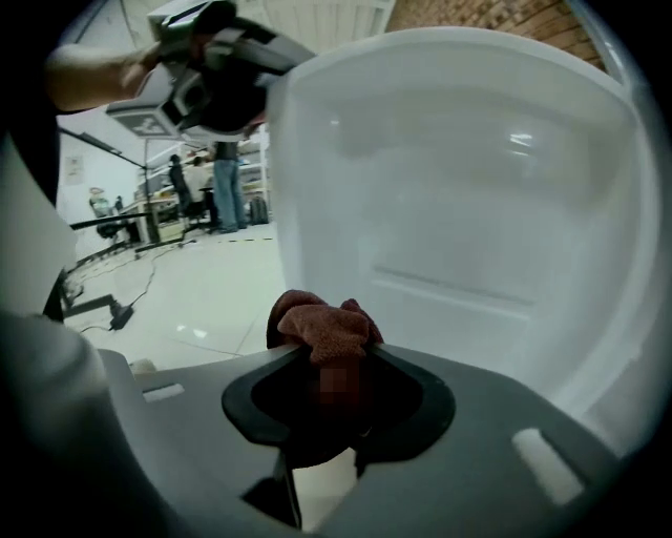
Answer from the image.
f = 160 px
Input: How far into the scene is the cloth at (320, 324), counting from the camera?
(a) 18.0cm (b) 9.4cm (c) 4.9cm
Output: b
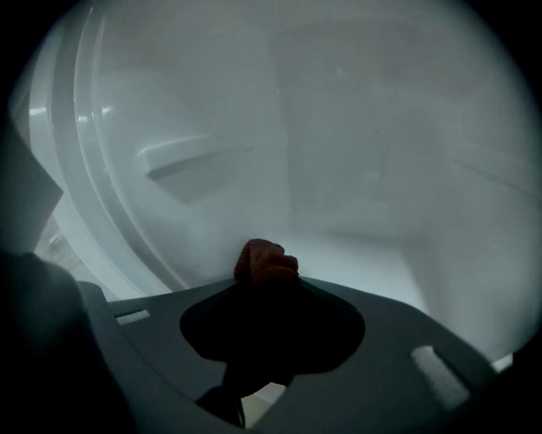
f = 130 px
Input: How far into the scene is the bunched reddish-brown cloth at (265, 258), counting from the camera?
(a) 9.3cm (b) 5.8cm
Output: a
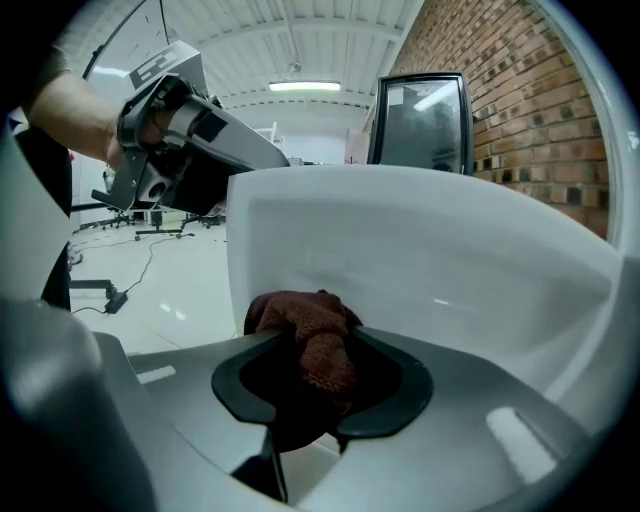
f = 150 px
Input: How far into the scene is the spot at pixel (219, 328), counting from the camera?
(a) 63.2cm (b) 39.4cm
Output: b
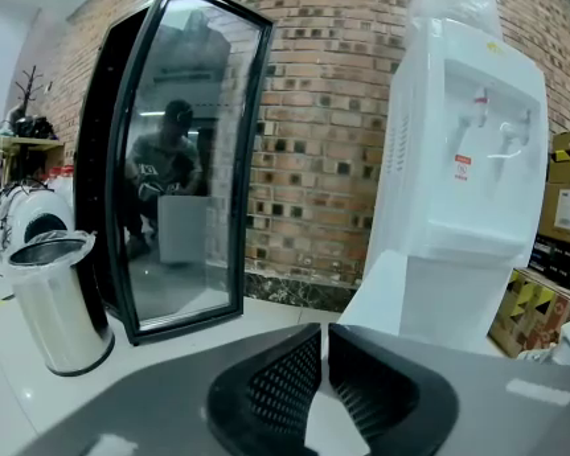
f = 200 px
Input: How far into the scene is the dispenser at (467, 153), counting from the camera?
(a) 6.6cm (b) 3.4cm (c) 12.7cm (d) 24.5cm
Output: d
